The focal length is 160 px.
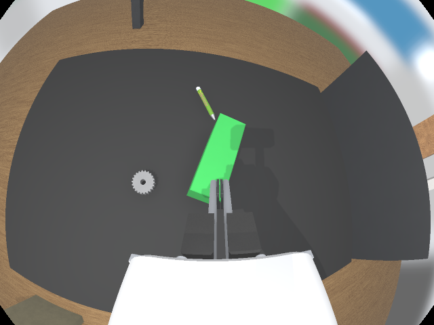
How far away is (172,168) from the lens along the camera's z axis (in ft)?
0.948

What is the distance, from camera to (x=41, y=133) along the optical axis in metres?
0.223

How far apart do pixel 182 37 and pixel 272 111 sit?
1611mm

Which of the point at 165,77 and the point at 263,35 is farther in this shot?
the point at 263,35

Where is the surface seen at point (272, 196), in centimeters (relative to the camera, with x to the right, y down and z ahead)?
(11.8, 7.1, 32.2)

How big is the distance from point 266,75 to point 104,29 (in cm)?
222.9

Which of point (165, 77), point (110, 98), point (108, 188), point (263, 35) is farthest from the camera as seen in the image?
point (263, 35)

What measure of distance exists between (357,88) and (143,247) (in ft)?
2.541

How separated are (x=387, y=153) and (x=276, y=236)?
0.436 metres

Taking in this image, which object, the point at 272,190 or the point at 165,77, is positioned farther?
the point at 165,77

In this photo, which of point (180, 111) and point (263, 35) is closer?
point (180, 111)

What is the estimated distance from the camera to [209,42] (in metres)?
1.398

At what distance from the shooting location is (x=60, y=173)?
221 millimetres

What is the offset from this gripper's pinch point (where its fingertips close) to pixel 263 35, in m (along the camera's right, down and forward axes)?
(0.680, -1.891, 1.650)

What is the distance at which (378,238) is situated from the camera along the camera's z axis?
0.282m

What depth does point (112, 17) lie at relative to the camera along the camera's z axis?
4.224 feet

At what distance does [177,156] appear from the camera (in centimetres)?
29.8

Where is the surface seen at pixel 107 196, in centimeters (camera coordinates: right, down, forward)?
(-19.8, 6.1, 24.2)

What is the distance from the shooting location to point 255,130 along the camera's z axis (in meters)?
0.362

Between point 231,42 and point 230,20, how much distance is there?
78.0 cm

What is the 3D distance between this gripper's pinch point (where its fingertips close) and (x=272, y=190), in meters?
0.221

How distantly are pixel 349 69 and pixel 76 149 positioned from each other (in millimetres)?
881

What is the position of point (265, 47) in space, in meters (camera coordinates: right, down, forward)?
(0.628, -1.497, 1.655)

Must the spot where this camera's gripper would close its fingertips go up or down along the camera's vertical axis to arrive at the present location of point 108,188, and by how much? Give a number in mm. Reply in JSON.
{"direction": "down", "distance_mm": 26}

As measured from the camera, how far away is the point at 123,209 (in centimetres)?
24.4

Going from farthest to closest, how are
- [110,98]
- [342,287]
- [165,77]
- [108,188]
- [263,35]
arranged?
1. [263,35]
2. [342,287]
3. [165,77]
4. [110,98]
5. [108,188]

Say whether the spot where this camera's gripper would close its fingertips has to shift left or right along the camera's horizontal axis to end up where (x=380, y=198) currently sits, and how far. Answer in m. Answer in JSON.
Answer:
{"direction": "right", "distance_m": 0.507}
